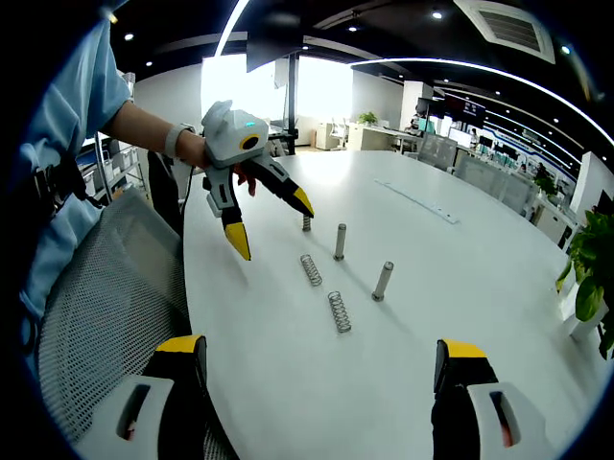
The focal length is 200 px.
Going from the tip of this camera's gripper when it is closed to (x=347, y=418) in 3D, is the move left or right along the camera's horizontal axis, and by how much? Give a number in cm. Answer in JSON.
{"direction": "right", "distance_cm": 2.5}

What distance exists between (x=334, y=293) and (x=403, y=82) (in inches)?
251.69

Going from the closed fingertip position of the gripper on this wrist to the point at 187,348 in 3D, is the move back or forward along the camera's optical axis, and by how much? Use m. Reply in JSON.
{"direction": "back", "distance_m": 0.048}

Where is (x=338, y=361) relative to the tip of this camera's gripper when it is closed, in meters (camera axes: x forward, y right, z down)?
(0.058, 0.018, 0.059)

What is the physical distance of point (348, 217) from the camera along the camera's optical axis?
16.41 inches

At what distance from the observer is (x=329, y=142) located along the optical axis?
13.974ft

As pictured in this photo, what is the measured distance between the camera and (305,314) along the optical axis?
23.0 cm

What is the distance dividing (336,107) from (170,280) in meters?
5.119

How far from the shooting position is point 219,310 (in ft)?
0.735

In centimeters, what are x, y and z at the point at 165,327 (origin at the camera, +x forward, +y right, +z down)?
(19.5, -19.6, 10.8)

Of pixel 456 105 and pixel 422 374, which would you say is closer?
pixel 422 374

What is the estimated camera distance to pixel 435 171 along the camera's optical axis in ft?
2.802

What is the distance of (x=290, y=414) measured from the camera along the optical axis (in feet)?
0.446

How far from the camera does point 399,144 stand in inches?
139.24

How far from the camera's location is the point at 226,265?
288mm

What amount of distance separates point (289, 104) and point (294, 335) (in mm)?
1071

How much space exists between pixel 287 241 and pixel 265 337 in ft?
0.577

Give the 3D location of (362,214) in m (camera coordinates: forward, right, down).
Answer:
(0.431, 0.099, -0.065)

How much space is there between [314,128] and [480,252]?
4847 millimetres

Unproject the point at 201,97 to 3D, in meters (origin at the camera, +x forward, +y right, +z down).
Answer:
(2.736, -2.242, -2.885)

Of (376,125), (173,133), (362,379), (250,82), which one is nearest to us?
(362,379)

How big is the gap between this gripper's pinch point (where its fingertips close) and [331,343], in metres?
0.089

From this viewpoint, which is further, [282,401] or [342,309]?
[342,309]

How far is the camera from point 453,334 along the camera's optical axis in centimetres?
19.9

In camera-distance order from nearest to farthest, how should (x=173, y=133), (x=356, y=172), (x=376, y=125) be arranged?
(x=173, y=133)
(x=356, y=172)
(x=376, y=125)

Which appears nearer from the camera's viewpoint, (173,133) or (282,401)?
(282,401)

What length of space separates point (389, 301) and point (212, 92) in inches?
175.83
